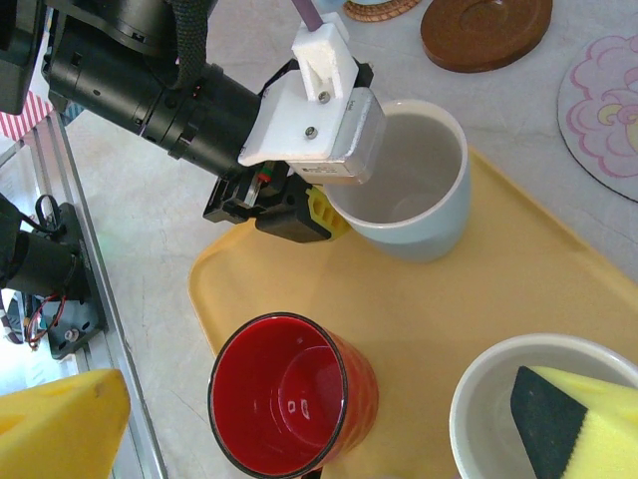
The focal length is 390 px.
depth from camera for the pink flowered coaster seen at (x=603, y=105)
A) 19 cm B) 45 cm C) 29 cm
C) 29 cm
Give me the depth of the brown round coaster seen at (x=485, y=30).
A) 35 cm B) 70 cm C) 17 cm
A) 35 cm
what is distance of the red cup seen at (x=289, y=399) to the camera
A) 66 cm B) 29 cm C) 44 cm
B) 29 cm
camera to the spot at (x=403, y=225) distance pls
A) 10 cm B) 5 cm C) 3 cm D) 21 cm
D) 21 cm
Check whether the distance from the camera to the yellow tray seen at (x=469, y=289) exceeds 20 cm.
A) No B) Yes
B) Yes
